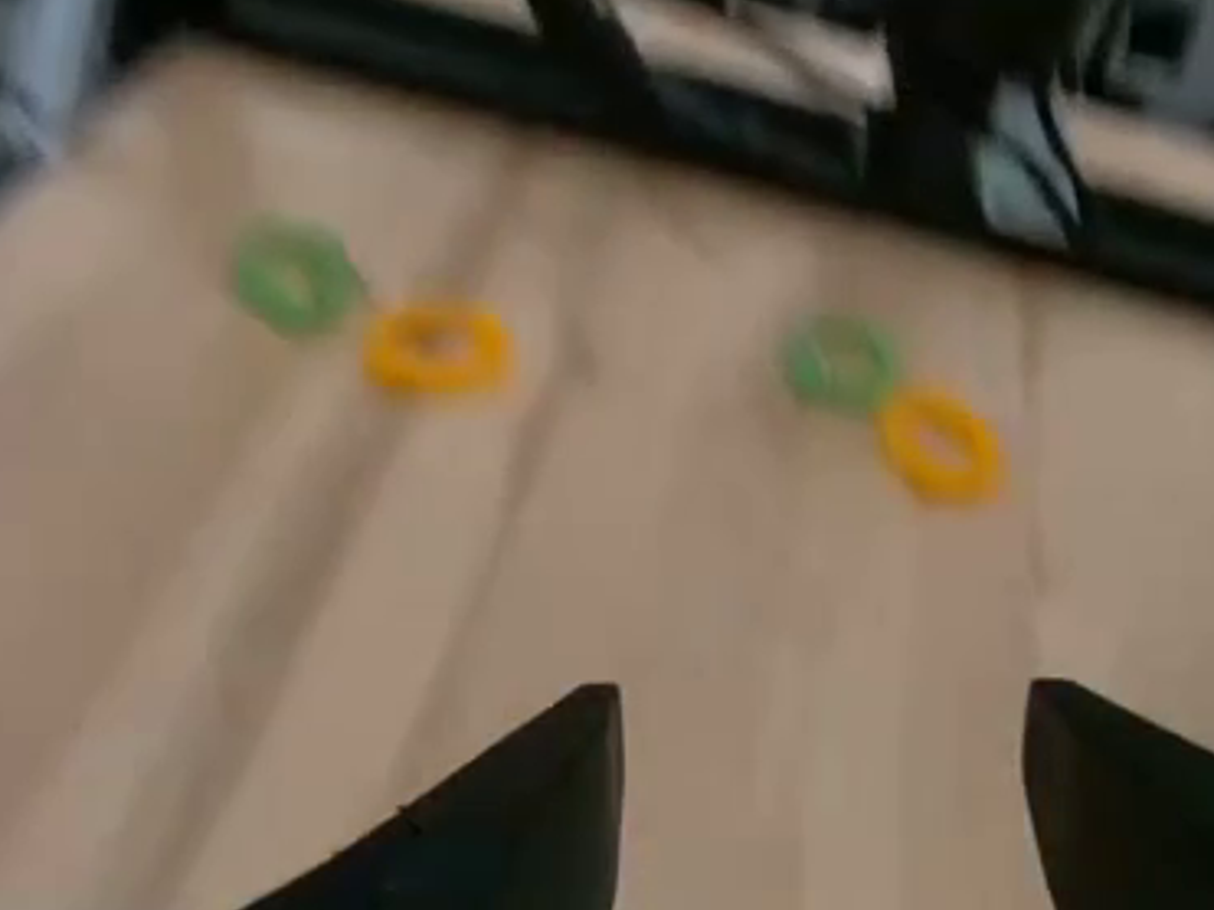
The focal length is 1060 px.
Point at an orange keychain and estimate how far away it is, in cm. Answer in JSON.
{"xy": [400, 358], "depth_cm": 39.2}
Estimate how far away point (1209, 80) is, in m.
2.72
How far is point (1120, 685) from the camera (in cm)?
36.8
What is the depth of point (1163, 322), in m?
0.52
